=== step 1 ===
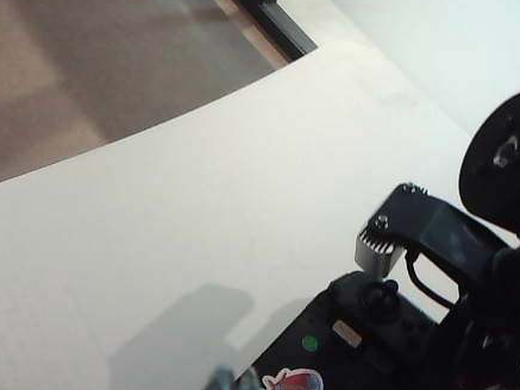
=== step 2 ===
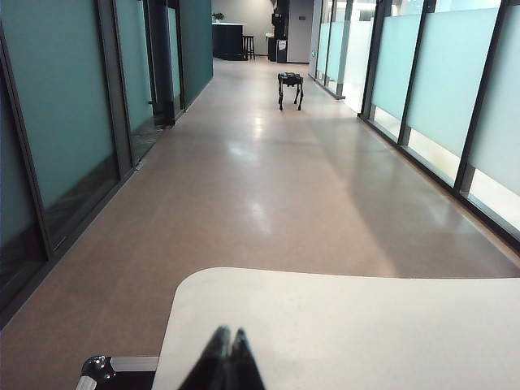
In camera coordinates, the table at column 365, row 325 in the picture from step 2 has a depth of 0.356 m.
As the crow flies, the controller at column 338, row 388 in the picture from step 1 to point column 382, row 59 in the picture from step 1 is 0.411 m.
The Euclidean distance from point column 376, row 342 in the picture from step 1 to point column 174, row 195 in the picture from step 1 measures 0.182 m.
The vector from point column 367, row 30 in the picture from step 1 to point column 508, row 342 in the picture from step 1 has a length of 1.267 m.
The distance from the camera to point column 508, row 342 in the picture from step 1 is 0.290 m.
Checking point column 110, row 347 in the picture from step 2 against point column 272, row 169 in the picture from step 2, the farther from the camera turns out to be point column 272, row 169 in the picture from step 2.
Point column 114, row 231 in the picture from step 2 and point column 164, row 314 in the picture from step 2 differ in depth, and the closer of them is point column 164, row 314 in the picture from step 2.
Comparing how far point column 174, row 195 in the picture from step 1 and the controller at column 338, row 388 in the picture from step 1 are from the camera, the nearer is the controller at column 338, row 388 in the picture from step 1.
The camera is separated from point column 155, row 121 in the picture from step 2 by 3.862 m.
